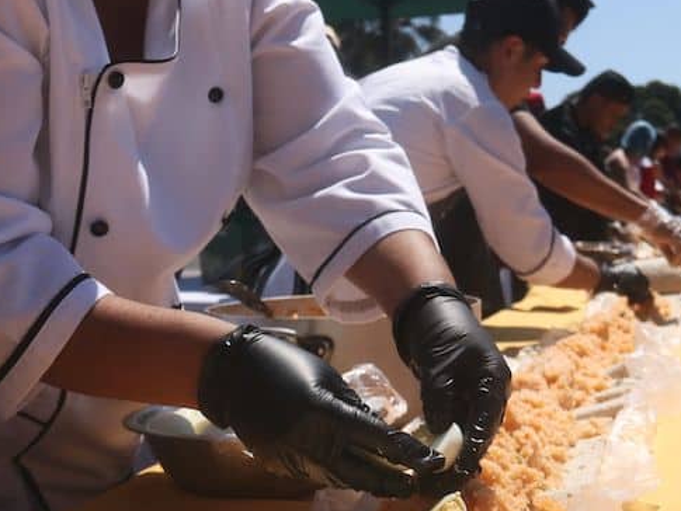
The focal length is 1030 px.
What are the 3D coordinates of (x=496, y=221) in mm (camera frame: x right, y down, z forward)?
(498, -110, 3304)

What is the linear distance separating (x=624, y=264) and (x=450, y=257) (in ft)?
2.00

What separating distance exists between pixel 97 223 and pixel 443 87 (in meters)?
2.00

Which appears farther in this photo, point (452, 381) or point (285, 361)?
point (452, 381)

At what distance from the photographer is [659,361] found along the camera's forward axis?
2.38m

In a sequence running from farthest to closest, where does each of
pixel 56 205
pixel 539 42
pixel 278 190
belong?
pixel 539 42
pixel 278 190
pixel 56 205

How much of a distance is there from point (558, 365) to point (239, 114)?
0.92m

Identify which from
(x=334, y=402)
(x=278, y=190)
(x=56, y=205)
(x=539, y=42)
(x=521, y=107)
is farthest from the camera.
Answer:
(x=521, y=107)

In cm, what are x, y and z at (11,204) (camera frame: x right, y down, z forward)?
(-39, -6, 122)

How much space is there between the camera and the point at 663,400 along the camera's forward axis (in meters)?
2.18

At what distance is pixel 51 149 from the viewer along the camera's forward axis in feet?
4.53

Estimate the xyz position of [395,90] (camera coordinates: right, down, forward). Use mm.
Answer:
(173, -522, 3274)

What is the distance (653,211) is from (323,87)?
94.2 inches

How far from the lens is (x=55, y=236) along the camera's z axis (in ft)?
4.61

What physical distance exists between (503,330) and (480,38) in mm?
972

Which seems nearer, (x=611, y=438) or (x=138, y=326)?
(x=138, y=326)

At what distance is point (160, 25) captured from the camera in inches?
60.7

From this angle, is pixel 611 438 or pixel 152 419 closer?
pixel 152 419

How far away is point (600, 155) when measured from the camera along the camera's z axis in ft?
19.8

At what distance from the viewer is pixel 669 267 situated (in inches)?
148

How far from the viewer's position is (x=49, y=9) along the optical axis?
1364mm

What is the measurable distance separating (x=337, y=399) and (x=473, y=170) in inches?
88.5

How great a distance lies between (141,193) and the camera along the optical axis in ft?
4.77
